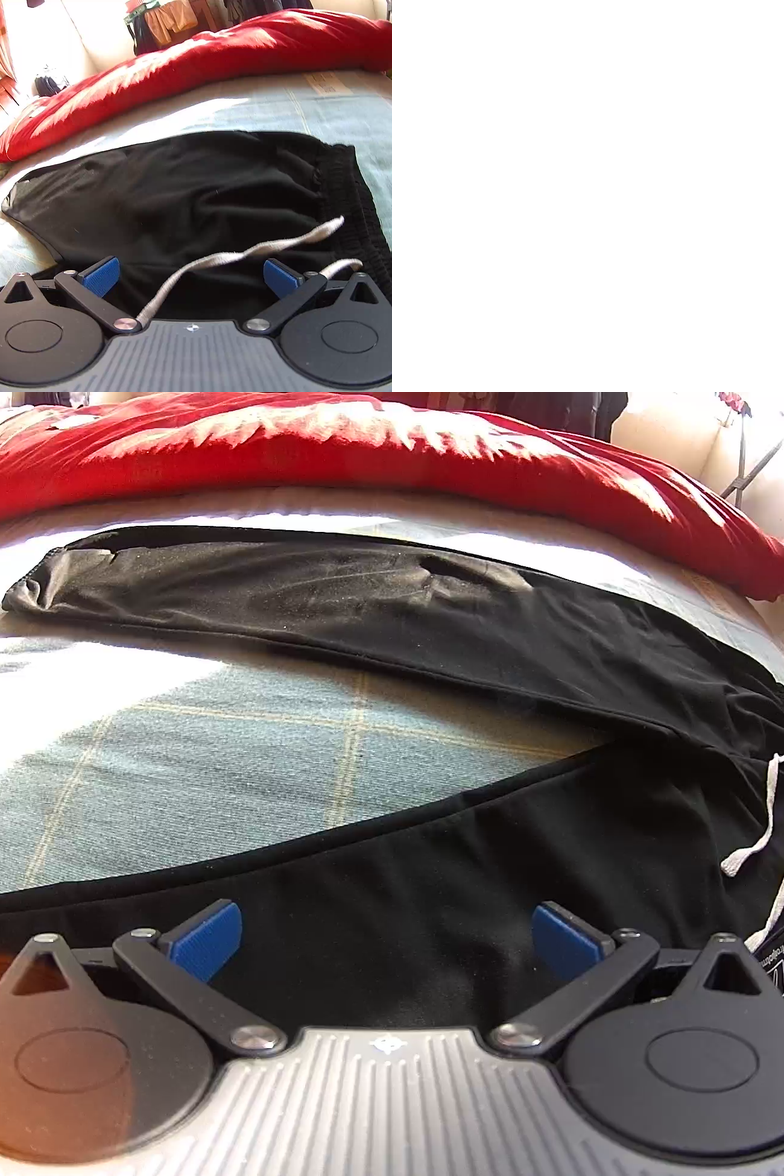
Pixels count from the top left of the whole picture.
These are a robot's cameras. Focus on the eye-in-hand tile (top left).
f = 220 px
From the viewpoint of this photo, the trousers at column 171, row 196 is 9.9 inches away.
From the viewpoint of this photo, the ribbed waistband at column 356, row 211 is 6.1 inches away.
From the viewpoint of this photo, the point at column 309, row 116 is 12.2 inches away.
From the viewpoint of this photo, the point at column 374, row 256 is 4.9 inches away.
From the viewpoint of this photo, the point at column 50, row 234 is 11.9 inches away.
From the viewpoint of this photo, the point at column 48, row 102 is 37.9 inches away.
